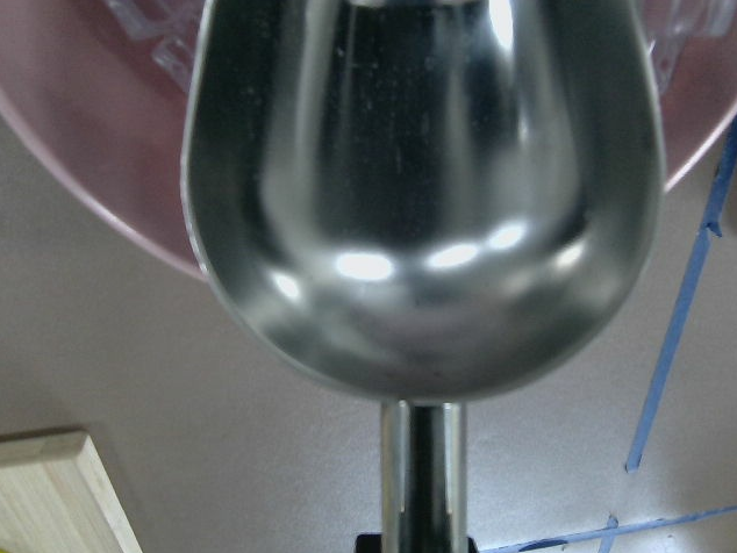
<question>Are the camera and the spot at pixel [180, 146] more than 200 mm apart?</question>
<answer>nope</answer>
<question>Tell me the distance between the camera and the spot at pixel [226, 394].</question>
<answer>292 mm</answer>
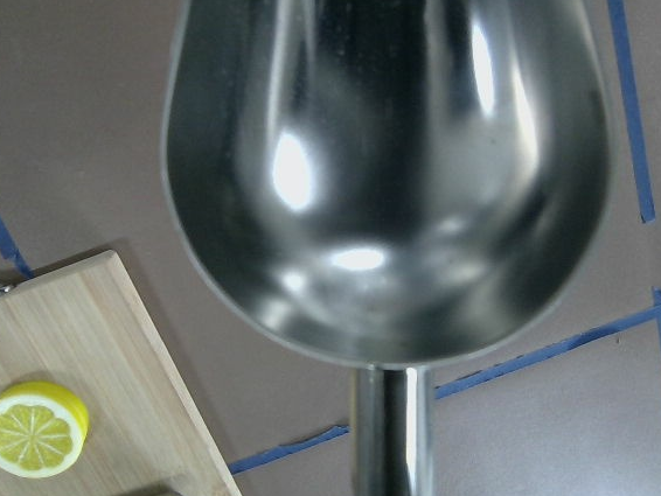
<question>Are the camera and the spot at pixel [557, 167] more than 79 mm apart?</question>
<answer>yep</answer>
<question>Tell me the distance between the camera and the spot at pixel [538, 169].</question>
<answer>116 mm</answer>
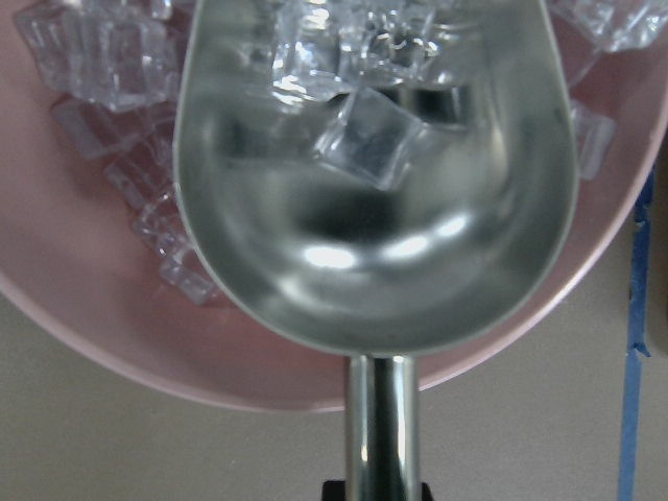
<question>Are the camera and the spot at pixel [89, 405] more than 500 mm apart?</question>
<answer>nope</answer>
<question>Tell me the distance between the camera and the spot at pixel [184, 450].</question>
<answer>238 mm</answer>
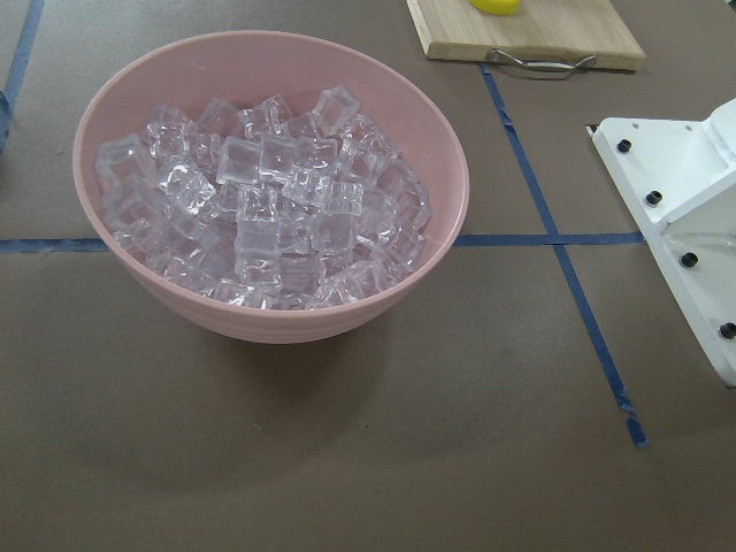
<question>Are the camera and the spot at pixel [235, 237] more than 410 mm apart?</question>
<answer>nope</answer>
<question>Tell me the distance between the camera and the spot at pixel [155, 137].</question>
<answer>295 mm</answer>
